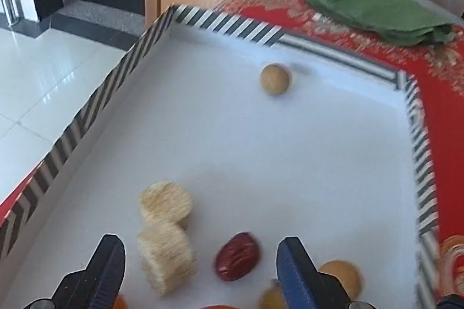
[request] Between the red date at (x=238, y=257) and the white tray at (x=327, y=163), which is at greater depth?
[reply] the white tray
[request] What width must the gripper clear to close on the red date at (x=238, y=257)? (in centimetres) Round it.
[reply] approximately 2 cm
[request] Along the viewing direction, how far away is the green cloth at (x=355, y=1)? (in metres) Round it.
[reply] approximately 0.37 m
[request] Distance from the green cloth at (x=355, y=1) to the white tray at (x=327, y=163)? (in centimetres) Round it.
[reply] approximately 28 cm
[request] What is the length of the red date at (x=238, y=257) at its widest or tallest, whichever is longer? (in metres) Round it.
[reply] approximately 0.03 m
